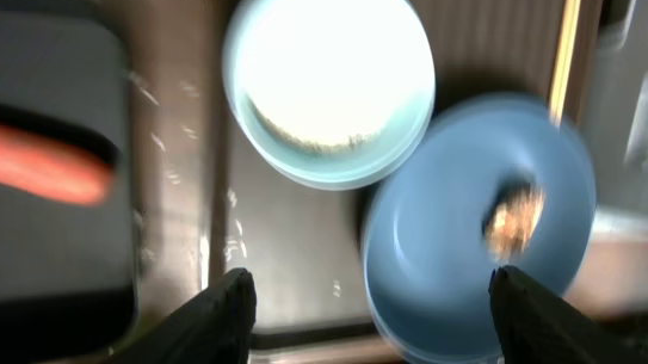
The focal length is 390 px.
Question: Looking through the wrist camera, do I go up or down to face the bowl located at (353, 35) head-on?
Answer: Up

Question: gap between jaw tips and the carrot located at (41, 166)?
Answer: 20.8 centimeters

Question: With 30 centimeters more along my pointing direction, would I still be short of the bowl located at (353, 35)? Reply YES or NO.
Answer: NO

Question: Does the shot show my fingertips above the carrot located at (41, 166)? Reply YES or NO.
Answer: NO

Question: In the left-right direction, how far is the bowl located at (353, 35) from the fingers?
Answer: 1.1 centimeters left

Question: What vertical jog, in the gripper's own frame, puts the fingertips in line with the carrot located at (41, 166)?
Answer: 2.6 centimeters down

